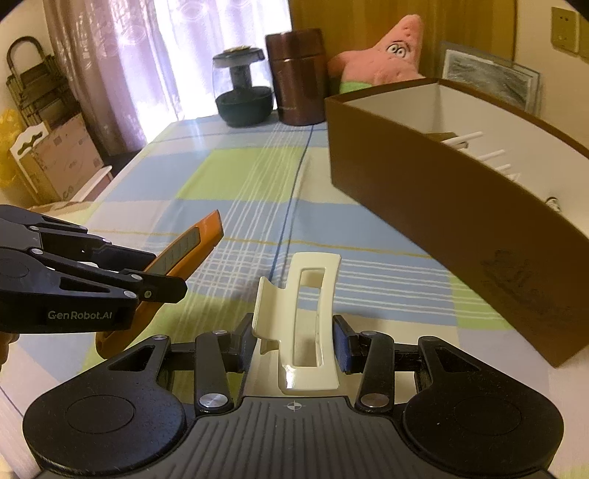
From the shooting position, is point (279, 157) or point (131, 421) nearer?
point (131, 421)

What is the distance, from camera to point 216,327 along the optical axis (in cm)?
23.1

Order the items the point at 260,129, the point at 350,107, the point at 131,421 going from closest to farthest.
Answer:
the point at 131,421 → the point at 350,107 → the point at 260,129

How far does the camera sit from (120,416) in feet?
0.14

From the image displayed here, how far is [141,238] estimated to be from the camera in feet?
1.06

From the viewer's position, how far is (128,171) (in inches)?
18.39

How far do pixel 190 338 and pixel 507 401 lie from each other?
0.23 m

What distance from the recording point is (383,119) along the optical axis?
0.21m

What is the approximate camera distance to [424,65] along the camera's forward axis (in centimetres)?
42.5

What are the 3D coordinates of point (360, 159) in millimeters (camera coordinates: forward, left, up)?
(267, -69, 99)

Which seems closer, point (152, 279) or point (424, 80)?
point (152, 279)

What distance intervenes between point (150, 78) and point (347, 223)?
1.68 meters

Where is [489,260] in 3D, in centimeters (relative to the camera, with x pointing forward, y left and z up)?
(18.5, -16.0, -0.4)

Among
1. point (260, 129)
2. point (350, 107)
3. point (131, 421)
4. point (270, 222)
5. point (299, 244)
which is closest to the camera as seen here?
point (131, 421)

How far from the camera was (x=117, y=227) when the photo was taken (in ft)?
1.15

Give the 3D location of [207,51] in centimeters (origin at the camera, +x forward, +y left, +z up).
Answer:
(113.3, 46.0, 109.5)

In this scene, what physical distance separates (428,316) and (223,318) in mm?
179

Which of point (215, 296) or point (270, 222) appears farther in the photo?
point (270, 222)

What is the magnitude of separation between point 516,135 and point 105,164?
7.329 ft

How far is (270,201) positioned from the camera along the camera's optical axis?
0.34 metres

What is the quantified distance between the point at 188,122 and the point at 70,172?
117.6 centimetres

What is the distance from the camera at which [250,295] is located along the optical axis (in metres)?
0.25

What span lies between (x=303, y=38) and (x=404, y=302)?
0.45 m
